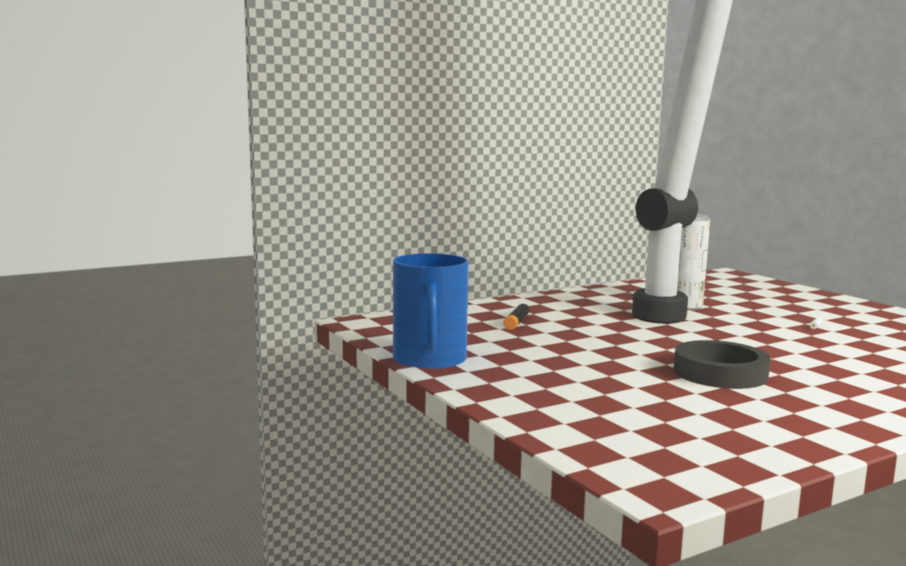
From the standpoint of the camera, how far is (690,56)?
3.433ft

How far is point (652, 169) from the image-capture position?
65.00 inches

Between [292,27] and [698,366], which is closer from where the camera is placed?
[698,366]

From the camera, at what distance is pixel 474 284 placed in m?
1.488

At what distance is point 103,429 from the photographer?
2588 millimetres

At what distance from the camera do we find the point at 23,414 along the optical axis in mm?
2701

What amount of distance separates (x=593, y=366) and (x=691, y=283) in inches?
12.59

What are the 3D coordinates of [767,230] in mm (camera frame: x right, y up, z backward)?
(1761, 291, -4715)

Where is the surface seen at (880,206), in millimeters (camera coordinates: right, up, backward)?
(2136, 384, -4213)

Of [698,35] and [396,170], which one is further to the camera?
[396,170]

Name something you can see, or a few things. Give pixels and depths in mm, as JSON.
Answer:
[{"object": "mug", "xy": [429, 310], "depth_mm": 881}]

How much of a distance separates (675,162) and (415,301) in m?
0.409

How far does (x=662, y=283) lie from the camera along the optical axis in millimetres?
1132

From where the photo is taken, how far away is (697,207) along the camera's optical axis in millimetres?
1125

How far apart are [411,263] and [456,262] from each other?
53 mm

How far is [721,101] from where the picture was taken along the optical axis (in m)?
4.843

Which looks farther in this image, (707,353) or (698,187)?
(698,187)

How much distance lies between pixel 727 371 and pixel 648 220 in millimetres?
300
